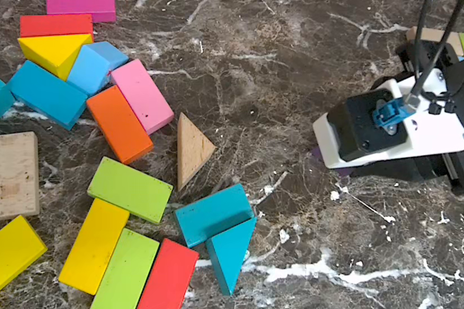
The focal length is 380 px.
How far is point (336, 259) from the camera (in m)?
0.328
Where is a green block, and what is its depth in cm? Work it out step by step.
Location: (117, 296)
Edge pixels: (104, 271), (143, 287)
Apparent size = √((143 - 104)² + (287 - 271)²) = 42 px
Real size ≈ 3.0 cm
Depth = focal length · real size / apparent size = 380 · 3.0 / 42 = 27.1 cm
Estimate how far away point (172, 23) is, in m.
0.380
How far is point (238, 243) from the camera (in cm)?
28.5
